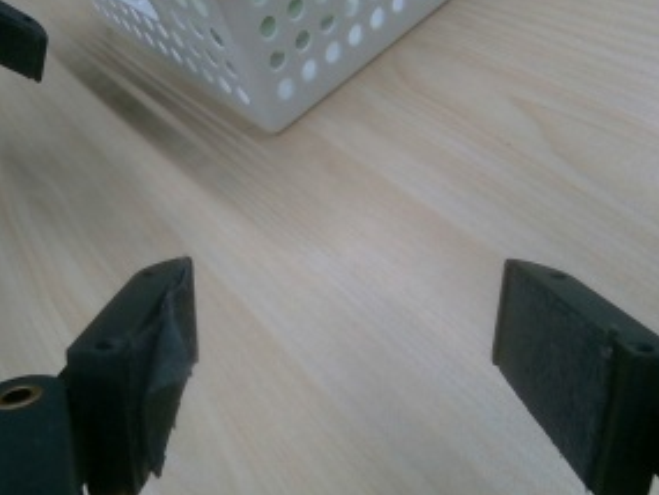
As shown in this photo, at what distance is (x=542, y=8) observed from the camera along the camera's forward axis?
26.1cm

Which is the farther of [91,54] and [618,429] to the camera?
[91,54]

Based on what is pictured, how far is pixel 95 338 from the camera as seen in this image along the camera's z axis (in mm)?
67

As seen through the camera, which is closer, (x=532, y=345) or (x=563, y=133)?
(x=532, y=345)

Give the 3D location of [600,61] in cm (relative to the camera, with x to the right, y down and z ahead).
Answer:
(12.1, -8.3, 23.3)

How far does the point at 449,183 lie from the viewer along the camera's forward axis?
0.211 metres

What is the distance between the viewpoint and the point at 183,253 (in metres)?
0.216

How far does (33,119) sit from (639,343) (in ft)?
1.083

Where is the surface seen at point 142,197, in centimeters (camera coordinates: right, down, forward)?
(-9.2, -2.4, 24.1)

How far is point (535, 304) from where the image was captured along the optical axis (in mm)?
89

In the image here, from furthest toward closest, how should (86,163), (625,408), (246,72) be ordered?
(86,163)
(246,72)
(625,408)

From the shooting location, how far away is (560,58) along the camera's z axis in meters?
0.239

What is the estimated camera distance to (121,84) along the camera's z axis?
0.297 meters

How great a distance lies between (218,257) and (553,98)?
0.530 ft

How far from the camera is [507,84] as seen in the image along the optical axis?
236 mm

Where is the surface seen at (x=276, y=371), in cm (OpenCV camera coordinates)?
(-1.9, 4.4, 17.9)

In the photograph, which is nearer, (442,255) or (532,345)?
(532,345)

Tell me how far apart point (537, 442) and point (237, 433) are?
0.313 feet

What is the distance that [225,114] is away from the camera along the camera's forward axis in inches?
10.34

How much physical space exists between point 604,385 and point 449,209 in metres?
0.137

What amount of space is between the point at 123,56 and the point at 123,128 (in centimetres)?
7.0

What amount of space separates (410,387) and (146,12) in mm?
214

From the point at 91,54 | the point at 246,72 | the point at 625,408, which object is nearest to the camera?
the point at 625,408
